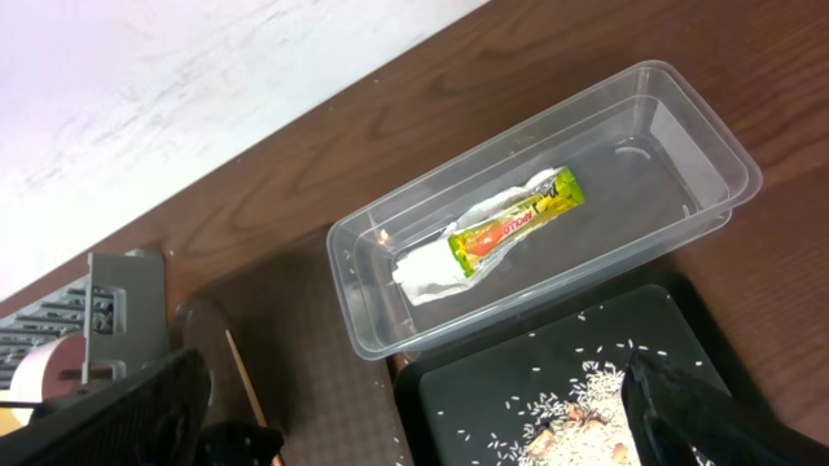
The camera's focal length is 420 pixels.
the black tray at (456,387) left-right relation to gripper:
right
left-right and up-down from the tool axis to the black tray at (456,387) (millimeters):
right by 43, down by 238
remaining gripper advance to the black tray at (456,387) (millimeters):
238
